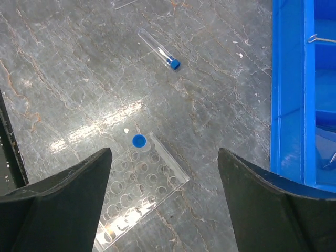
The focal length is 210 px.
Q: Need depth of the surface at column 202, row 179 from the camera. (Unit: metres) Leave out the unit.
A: 0.276
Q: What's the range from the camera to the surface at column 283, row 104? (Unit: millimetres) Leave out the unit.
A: 263
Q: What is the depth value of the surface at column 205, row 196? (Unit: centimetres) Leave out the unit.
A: 27.2
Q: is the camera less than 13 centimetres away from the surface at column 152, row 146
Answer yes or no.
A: no
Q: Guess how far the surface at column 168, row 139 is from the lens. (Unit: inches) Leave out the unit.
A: 11.3
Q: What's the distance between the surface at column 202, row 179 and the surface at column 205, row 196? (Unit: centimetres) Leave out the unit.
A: 2.2
